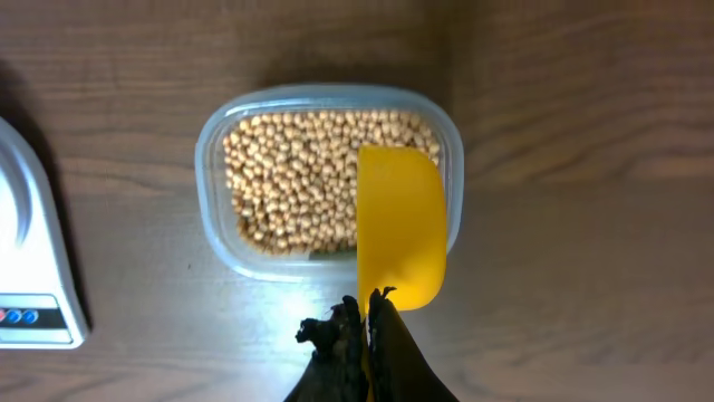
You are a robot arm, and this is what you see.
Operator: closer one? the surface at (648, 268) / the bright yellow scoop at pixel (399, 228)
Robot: The bright yellow scoop at pixel (399, 228)
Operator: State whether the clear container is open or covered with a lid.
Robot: open
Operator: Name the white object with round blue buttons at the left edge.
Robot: a digital kitchen scale
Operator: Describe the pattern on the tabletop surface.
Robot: brown wood grain
